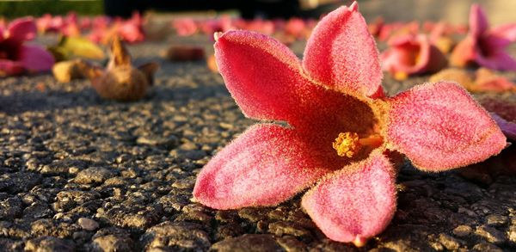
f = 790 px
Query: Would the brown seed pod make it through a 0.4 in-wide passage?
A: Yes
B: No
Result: B
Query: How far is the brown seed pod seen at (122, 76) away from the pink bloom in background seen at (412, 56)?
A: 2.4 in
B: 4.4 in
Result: B
